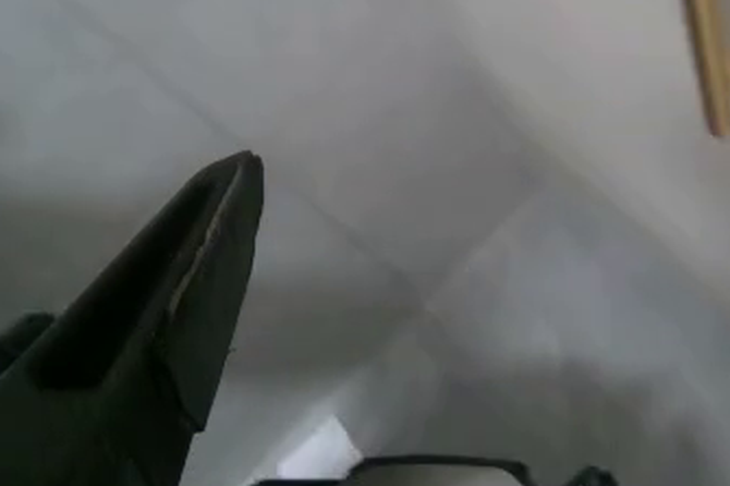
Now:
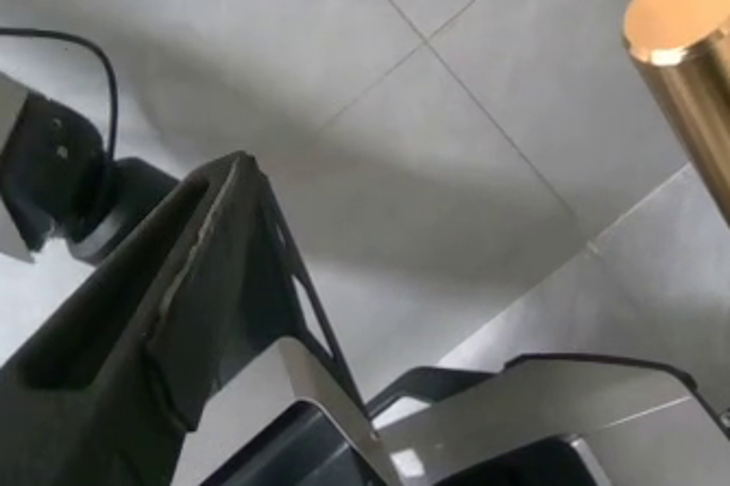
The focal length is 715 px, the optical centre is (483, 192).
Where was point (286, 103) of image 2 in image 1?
[98, 242]
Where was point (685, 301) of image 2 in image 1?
[513, 352]
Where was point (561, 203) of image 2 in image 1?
[388, 280]
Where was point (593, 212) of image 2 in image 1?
[419, 281]
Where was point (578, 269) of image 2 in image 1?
[412, 334]
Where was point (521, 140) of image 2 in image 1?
[343, 233]
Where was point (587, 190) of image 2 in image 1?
[411, 264]
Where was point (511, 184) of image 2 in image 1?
[338, 272]
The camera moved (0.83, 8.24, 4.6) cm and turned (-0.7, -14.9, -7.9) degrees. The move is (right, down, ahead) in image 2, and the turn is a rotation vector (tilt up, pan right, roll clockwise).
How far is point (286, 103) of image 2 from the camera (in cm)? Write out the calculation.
Same point in image 1: (98, 242)
Lens distortion: small
Corrected for the turn = (98, 242) rotated by (0.7, 14.9, 7.9) degrees = (310, 193)
Disparity in y = 193 - 103 = 90 px
Pixels from centre = 193 - 192 = 1 px
Depth = (focal length × move down - pixels from centre × move ahead) / disparity = (715 × 8.24 - 1 × 4.6) / 90 = (5891.6 - 4.6) / 90 = 5887 / 90 = 65.4 cm
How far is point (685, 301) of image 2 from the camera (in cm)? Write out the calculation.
Same point in image 1: (513, 352)
Lens distortion: small
Corrected for the turn = (513, 352) rotated by (0.7, 14.9, 7.9) degrees = (682, 365)
Disparity in y = 365 - 301 = 64 px
Pixels from centre = 365 - 192 = 173 px
Depth = (focal length × move down - pixels from centre × move ahead) / disparity = (715 × 8.24 - 173 × 4.6) / 64 = (5891.6 - 795.8) / 64 = 5095.8 / 64 = 79.6 cm
